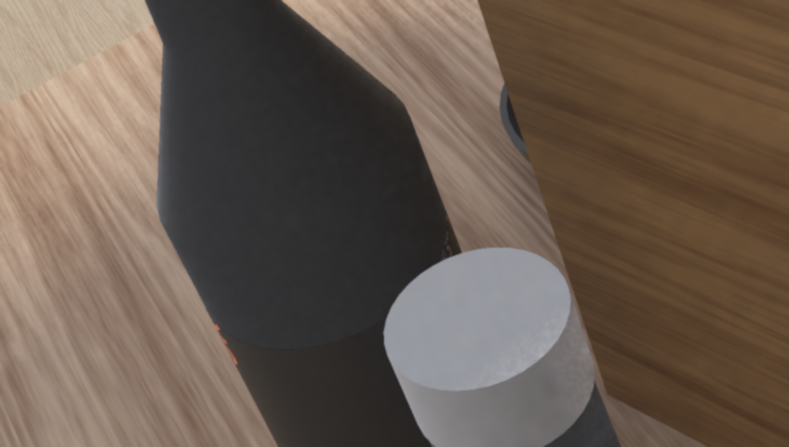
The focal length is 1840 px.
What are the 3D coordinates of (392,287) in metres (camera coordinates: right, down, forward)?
(-0.001, 0.018, 0.509)

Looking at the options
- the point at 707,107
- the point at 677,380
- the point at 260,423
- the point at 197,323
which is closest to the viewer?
the point at 707,107

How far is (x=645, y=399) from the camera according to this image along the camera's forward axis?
2.131 ft

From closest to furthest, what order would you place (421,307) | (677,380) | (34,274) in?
1. (421,307)
2. (677,380)
3. (34,274)

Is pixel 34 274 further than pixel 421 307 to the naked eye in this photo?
Yes

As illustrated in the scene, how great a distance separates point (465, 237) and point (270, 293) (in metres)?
0.26

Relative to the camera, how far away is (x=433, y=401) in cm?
28.1

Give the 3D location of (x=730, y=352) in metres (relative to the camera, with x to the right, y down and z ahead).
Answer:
(0.106, 0.041, 0.583)

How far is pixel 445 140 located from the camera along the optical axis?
80.2 centimetres

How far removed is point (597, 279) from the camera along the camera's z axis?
615 millimetres

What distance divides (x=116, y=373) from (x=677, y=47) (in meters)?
0.34

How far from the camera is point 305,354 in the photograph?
0.52m

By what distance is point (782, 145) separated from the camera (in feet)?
1.60

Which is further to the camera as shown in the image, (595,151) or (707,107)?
(595,151)

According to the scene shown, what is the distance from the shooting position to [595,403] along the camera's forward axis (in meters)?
0.29

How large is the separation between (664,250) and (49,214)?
36.8cm

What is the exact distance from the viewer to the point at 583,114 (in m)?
0.55

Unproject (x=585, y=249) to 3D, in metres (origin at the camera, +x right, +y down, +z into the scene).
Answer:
(0.063, 0.008, 0.607)

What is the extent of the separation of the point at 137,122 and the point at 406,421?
37.9 cm

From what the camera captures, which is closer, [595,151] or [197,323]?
[595,151]

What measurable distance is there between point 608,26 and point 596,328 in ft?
0.52

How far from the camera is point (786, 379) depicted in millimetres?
569
